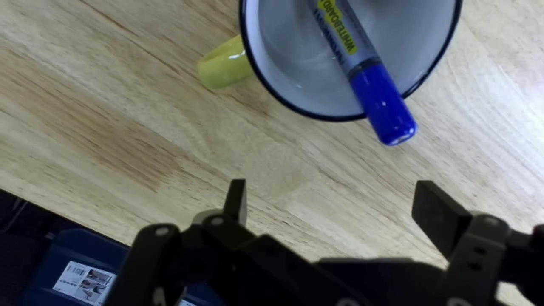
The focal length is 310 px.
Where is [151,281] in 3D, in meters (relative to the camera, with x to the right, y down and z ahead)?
(-0.033, 0.035, 0.085)

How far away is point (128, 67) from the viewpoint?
0.221m

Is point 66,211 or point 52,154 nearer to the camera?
point 52,154

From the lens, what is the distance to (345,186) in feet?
0.930

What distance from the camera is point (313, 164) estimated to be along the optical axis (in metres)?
0.270

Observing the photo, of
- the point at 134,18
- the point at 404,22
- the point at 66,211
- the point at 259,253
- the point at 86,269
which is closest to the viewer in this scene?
the point at 259,253

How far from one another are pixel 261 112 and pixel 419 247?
22.4 centimetres

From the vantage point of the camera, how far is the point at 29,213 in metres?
0.623

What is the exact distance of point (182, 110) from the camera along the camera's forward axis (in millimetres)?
239

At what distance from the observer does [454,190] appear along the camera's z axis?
0.294 meters

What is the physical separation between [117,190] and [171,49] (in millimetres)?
134

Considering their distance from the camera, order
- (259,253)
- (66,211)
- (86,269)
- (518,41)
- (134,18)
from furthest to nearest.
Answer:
(86,269) → (66,211) → (518,41) → (134,18) → (259,253)

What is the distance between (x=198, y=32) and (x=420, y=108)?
180 millimetres

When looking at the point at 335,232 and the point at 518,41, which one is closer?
the point at 518,41

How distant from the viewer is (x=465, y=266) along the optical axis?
8.5 centimetres

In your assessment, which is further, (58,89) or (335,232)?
(335,232)

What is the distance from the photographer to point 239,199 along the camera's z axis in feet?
0.434

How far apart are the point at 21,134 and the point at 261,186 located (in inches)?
7.55

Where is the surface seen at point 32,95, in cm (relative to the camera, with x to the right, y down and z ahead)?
(-17.5, -4.3, 22.7)

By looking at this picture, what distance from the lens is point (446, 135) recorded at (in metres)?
0.265

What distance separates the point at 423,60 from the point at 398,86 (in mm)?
16

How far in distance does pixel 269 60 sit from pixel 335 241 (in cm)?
22.1

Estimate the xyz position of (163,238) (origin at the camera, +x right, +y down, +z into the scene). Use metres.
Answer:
(-0.036, 0.028, 0.103)
